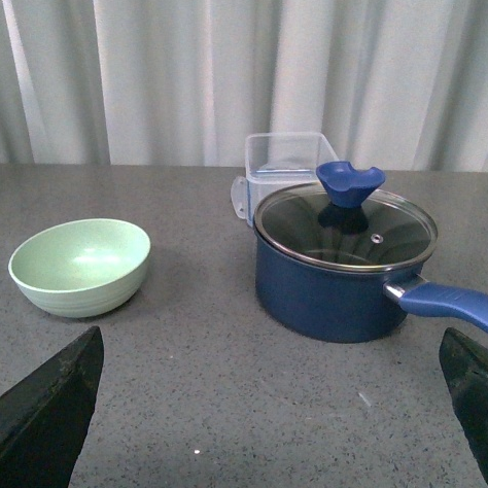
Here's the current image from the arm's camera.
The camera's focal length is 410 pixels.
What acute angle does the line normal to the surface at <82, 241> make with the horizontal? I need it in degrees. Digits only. 32
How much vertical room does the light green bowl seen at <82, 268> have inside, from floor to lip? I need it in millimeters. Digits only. 43
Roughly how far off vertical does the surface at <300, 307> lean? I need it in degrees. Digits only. 7
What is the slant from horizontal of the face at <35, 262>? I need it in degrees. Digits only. 61
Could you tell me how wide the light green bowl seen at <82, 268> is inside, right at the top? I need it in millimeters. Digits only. 127
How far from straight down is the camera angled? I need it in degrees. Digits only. 60
